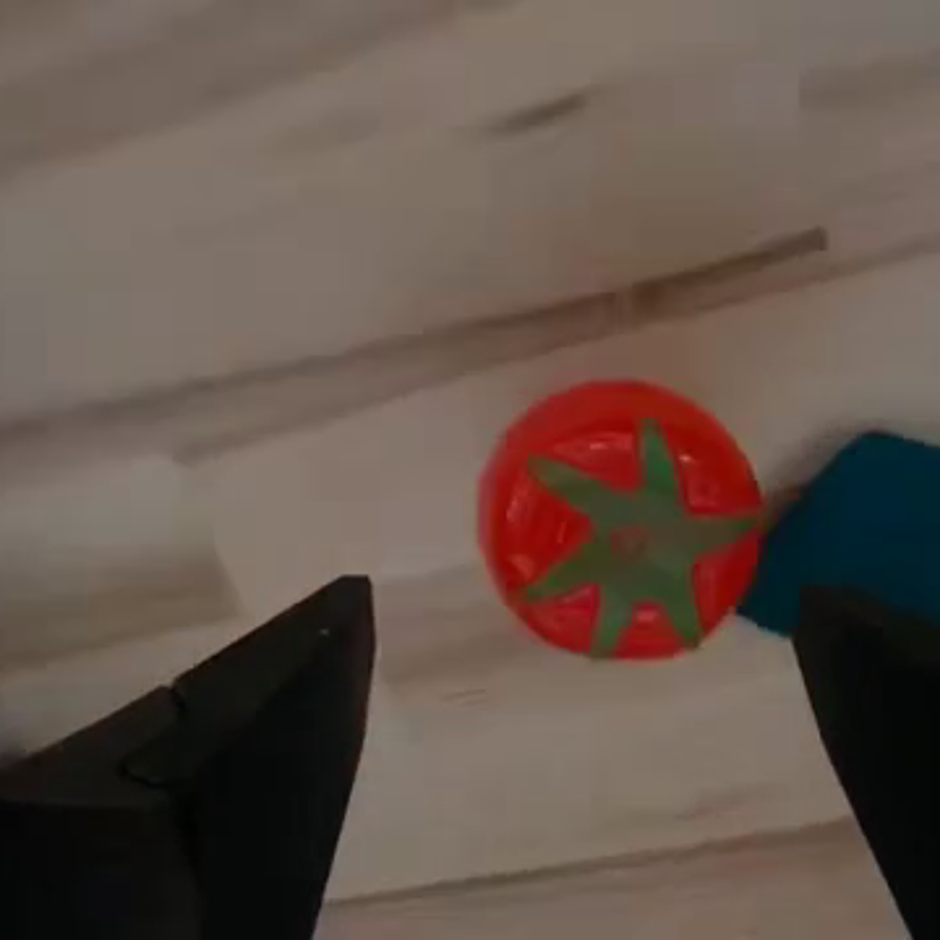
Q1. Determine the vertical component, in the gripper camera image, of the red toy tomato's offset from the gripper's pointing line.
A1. 0.1 cm up

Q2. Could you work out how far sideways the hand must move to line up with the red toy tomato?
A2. 0.9 cm to the right

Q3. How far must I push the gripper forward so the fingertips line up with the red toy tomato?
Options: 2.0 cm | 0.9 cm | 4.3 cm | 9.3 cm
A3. 4.3 cm

